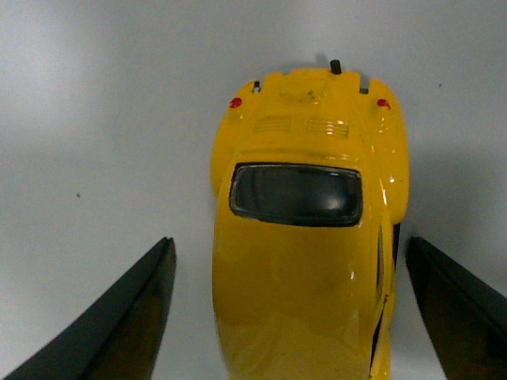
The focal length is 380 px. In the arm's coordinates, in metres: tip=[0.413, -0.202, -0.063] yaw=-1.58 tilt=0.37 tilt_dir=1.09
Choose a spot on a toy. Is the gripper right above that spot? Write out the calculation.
Toy: at (306, 250)
Spot straight below the gripper: (284, 239)
Offset right in the picture ≈ 0.009 m
Offset up in the picture ≈ 0.014 m, ignoring height (the point only appears below the landing spot because of the viewpoint)
Picture right, in the arm's axes = (cos(yaw), sin(yaw)) = (cos(-1.58), sin(-1.58)) = (-0.009, -1.000)
Picture up, in the arm's axes = (-sin(yaw), cos(yaw)) = (1.000, -0.009)
Move = offset right × picture right + offset up × picture up = 0.009 × (-0.009, -1.000) + 0.014 × (1.000, -0.009) = (0.014, -0.009) m
Goal = tip + move = (0.413, -0.202) + (0.014, -0.009) = (0.427, -0.211) m
Length of the move = √(0.014² + (-0.009)²) = 0.017 m
Lined up (within 0.02 m)? 0.017 < 0.02, so yes
